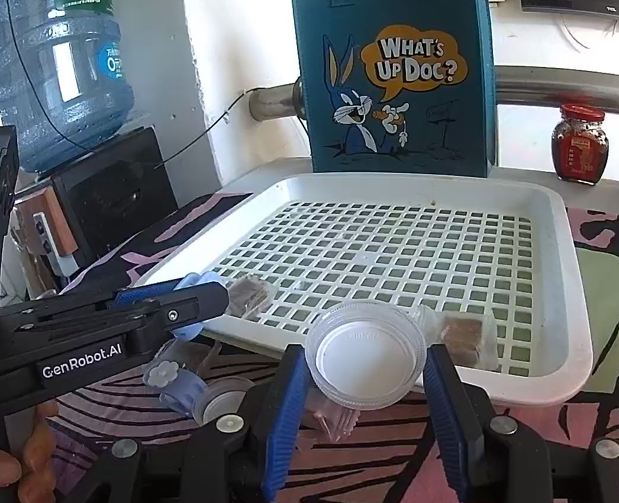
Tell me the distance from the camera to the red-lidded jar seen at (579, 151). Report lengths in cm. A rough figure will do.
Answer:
36 cm
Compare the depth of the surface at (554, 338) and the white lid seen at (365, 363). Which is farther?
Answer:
the surface at (554, 338)
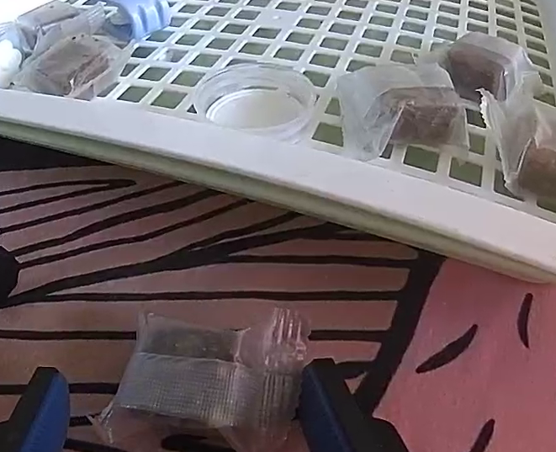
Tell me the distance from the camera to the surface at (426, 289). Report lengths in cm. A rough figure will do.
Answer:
15 cm
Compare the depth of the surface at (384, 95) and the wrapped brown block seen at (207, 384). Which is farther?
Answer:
the surface at (384, 95)
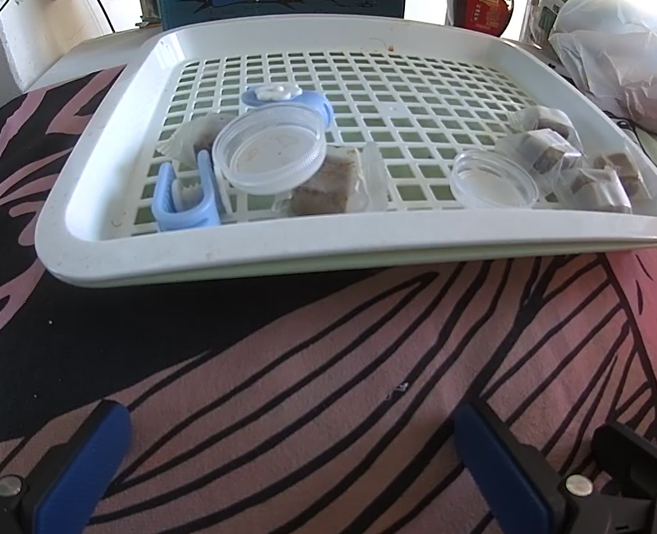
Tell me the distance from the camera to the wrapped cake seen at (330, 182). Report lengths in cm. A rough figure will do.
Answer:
14 cm
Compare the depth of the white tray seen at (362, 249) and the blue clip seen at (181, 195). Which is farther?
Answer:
the blue clip
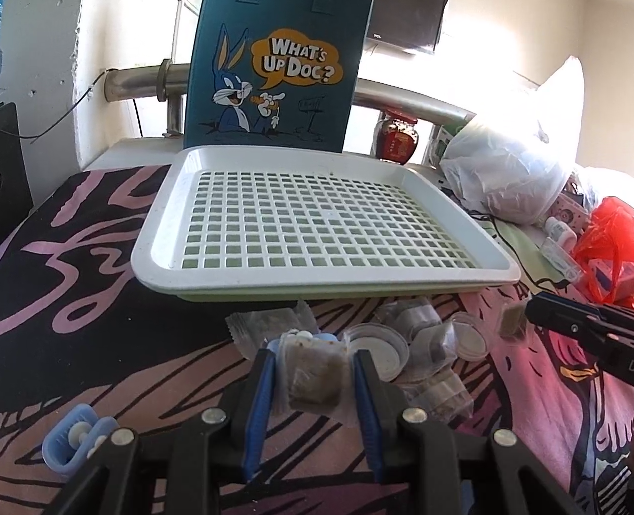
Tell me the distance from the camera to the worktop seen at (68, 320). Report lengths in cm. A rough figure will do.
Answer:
15 cm
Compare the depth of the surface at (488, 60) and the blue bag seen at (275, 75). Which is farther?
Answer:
the surface at (488, 60)
